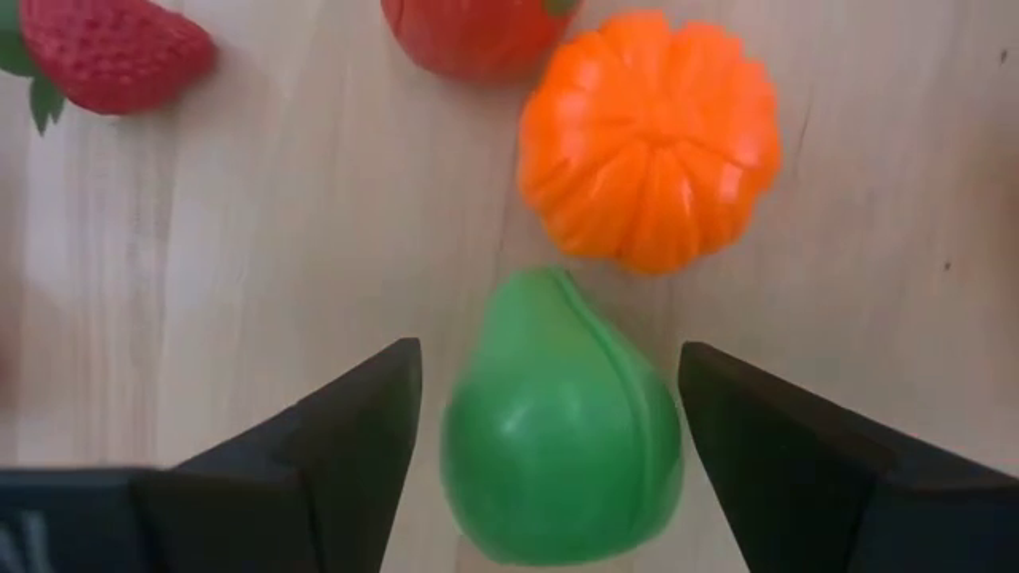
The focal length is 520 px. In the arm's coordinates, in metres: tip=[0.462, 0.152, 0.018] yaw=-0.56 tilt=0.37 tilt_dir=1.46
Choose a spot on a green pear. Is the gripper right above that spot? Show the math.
Green pear: pixel (558, 420)
Where the gripper would land: (559, 373)
Gap right in the image ≈ 0.001 m
Gap up in the image ≈ -0.005 m
Image right, in the arm's axes = (cos(yaw), sin(yaw)) = (cos(-0.56), sin(-0.56)) = (0.847, -0.531)
Image up, in the arm's axes = (-sin(yaw), cos(yaw)) = (0.531, 0.847)
Move = gap right * image right + gap up * image up = 0.001 * (0.847, -0.531) + (-0.005) * (0.531, 0.847) = (-0.002, -0.005) m
New position = tip + move = (0.462, 0.152) + (-0.002, -0.005) = (0.460, 0.147) m
Distance to move = sqrt((-0.002)^2 + (-0.005)^2) = 0.005 m
Lined up (within 0.02 m)? 0.005 < 0.02, so yes
